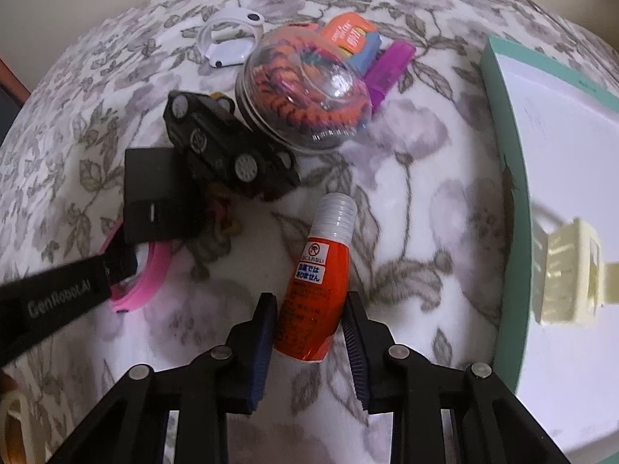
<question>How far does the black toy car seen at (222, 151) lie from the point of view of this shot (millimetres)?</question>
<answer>About 102 millimetres</answer>
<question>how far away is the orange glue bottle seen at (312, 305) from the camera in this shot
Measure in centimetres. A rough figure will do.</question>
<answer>About 11 centimetres</answer>
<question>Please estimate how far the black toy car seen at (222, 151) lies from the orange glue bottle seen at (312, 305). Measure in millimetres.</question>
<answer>About 70 millimetres</answer>
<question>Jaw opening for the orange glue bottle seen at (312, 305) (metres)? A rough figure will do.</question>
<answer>About 0.02 metres</answer>
